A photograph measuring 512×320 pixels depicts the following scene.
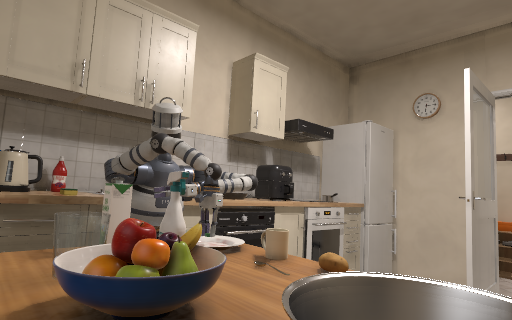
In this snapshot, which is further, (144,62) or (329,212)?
(329,212)

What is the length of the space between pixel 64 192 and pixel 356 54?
375.4 cm

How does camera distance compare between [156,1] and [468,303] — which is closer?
[468,303]

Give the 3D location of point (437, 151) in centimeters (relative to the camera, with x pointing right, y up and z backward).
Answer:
(208.6, 9.8, -356.4)

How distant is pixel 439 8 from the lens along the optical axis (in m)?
3.02

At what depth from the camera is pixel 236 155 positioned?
3026 mm

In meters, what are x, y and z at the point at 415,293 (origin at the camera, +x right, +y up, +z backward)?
(0.199, -0.167, -0.387)

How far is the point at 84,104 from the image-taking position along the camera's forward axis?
209.0 centimetres

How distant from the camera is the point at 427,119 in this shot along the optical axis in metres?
3.68

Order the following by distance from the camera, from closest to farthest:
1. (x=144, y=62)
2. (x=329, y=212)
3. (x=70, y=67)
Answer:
(x=70, y=67) → (x=144, y=62) → (x=329, y=212)

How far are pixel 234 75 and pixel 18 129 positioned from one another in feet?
5.82

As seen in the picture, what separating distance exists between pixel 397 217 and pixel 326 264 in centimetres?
332.4

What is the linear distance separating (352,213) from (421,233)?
93.7cm

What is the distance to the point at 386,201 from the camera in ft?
12.21

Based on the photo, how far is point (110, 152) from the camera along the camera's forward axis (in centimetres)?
223.3

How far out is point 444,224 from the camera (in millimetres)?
3433

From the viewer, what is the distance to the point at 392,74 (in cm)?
405.6

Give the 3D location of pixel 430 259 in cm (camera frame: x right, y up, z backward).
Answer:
(196.8, -112.2, -349.7)

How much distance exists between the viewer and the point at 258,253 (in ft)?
3.67

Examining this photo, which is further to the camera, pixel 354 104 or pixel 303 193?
pixel 354 104

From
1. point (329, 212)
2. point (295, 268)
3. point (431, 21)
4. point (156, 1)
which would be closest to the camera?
point (295, 268)

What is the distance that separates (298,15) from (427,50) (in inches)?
67.62

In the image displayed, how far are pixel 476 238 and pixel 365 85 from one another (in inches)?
96.73
